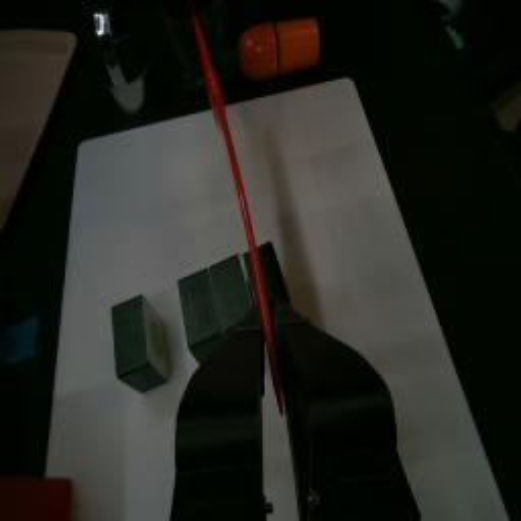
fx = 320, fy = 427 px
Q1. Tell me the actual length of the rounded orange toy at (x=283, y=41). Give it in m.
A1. 0.064 m

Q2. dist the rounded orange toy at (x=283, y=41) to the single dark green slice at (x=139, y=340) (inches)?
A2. 7.7 in

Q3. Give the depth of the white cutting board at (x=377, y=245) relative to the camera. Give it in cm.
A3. 20.6 cm

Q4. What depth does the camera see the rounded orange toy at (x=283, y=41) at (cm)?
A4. 24.2 cm

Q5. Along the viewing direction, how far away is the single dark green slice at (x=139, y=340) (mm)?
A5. 167 mm

